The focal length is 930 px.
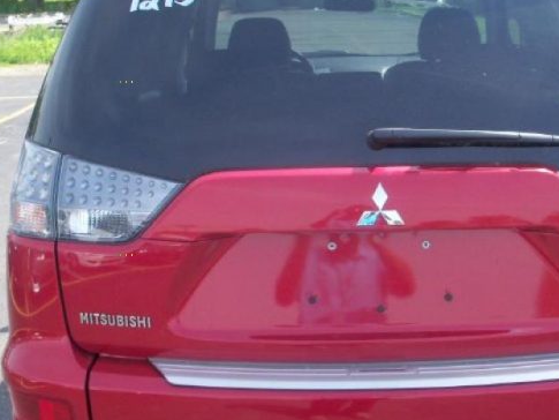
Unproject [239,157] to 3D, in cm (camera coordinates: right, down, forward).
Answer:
(-10, -13, 227)

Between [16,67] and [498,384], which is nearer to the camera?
[498,384]

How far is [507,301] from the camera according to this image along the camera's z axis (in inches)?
88.2

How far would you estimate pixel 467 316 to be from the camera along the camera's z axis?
225 centimetres

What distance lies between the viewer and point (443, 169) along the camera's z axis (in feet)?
7.26

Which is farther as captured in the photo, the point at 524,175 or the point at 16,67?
the point at 16,67

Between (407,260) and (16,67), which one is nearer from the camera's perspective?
(407,260)

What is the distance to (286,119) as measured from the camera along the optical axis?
2.30 meters

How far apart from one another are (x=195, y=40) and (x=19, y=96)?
48.2ft

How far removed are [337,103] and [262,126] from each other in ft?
0.64

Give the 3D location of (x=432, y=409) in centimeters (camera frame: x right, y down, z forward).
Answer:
(37, 48, 224)

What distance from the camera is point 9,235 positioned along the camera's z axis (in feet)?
8.34

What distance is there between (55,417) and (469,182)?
121 cm

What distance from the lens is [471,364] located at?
2.26 metres

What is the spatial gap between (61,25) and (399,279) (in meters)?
28.3

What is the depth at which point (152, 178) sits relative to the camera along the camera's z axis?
2303mm

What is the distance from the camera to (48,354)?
7.97 ft

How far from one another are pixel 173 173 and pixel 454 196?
2.25ft

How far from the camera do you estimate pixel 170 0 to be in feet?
8.20

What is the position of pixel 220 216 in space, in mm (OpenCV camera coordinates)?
(-140, 15, 2248)

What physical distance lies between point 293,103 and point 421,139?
0.34 m
